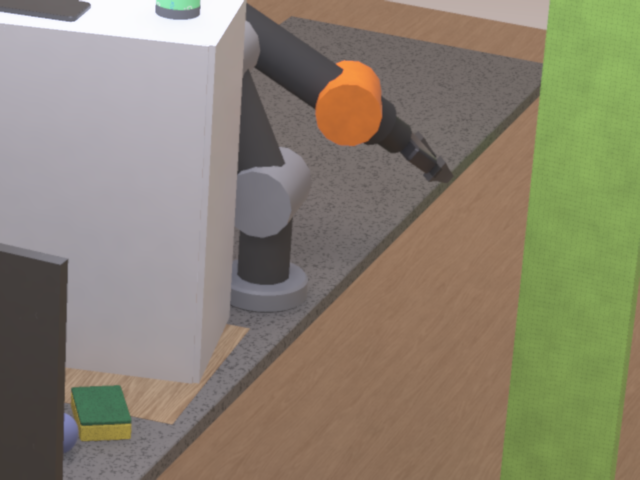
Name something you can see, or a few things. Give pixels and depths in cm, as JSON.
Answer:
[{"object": "sponge", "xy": [101, 413], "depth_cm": 339.4}]

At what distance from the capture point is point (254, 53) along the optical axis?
374.0cm

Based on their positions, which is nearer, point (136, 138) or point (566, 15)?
point (136, 138)

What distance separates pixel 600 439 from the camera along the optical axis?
4.802m

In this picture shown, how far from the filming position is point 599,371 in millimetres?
4752

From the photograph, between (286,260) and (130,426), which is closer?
(130,426)

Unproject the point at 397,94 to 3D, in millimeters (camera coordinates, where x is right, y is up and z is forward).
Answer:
(146, 274, 4723)

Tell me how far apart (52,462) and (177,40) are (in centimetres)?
66.1

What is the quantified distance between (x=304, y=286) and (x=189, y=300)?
348 mm

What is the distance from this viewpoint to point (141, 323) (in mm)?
3536

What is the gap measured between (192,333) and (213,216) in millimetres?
168

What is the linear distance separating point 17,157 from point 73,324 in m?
0.259

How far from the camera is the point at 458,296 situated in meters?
6.080

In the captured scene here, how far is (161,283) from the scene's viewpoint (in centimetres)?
350.7

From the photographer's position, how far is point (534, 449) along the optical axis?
15.959 feet

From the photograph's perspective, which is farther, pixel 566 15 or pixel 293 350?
pixel 293 350

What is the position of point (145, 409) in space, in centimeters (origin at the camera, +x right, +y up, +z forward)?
(-24.2, -23.5, 347.8)

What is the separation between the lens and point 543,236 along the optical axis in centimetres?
469.7
